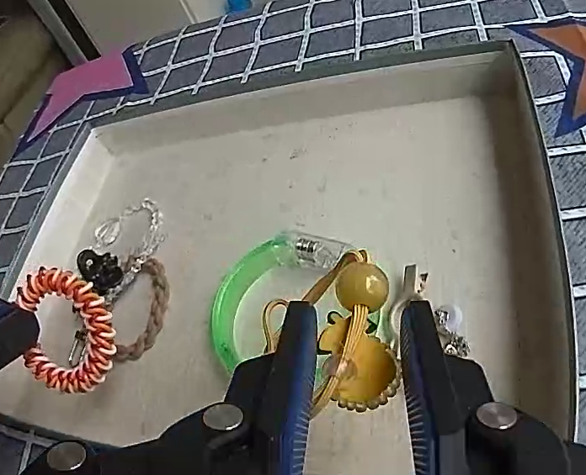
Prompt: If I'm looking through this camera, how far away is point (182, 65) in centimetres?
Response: 42.0

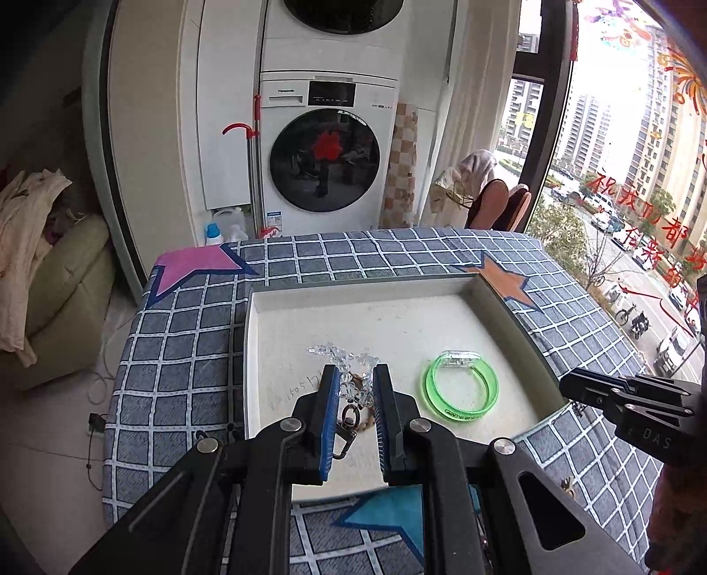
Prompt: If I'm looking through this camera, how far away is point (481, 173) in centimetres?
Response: 87.6

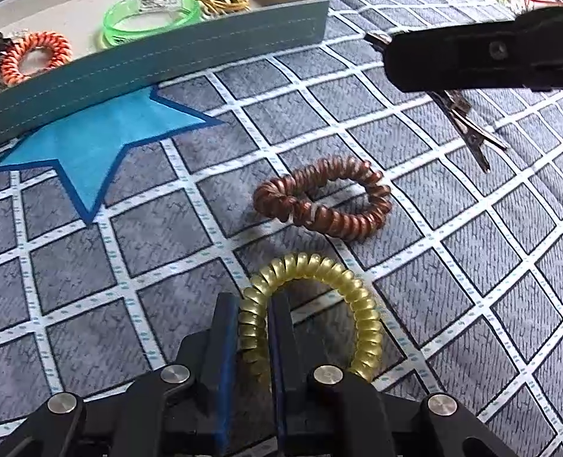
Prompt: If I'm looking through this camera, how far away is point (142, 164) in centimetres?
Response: 17.0

